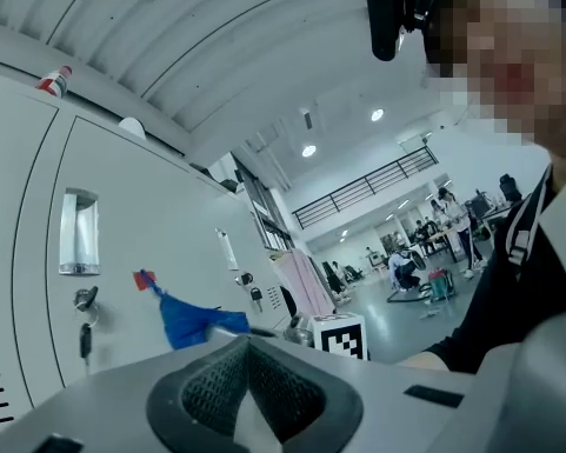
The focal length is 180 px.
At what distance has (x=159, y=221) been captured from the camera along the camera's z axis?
0.23 metres

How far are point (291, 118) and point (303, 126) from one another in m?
0.43

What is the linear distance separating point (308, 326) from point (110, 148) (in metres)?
0.39

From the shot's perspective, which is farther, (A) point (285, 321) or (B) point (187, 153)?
(B) point (187, 153)

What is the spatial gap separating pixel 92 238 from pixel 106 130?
211 mm

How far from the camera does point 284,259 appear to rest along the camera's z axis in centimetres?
132.6

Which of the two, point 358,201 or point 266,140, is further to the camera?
point 358,201

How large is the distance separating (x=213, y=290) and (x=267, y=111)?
4.680 feet

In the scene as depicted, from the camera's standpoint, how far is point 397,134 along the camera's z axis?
5477 millimetres

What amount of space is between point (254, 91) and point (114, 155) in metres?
1.39

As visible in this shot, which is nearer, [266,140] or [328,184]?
[266,140]

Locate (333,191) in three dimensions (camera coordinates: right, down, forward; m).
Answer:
(1.613, -1.129, 5.735)

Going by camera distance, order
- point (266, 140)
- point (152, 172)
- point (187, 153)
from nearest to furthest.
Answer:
point (152, 172) → point (187, 153) → point (266, 140)

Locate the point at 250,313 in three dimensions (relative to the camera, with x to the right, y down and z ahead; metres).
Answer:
(-0.066, 0.187, 0.347)

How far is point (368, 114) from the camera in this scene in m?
4.65

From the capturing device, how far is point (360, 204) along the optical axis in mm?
5647

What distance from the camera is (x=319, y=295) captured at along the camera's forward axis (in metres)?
1.25

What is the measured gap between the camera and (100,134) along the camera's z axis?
0.588ft

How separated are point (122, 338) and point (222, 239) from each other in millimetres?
298

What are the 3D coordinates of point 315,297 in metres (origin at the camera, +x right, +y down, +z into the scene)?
(0.253, 0.508, 1.245)

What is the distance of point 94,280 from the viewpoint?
0.11m

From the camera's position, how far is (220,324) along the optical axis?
18.4 cm

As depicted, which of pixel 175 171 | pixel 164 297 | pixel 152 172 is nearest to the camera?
pixel 164 297
